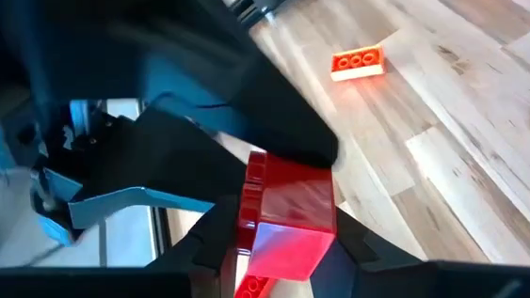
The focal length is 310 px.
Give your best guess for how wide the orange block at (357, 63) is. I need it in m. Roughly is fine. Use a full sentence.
Edge to edge, the orange block at (357, 63) spans 0.04m.
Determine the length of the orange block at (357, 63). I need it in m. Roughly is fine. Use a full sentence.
Tip to tip, the orange block at (357, 63) measures about 0.07m.
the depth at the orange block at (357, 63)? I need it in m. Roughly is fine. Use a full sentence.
In camera coordinates, the orange block at (357, 63) has a depth of 0.40m.
